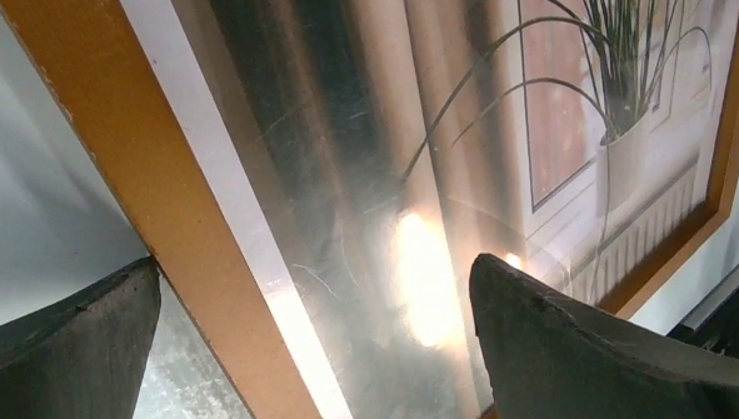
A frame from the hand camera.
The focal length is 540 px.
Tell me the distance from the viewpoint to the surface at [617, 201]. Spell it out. Twenty-nine centimetres
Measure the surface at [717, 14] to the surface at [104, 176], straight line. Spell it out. Thirty centimetres
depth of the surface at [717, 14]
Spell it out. Twenty-eight centimetres
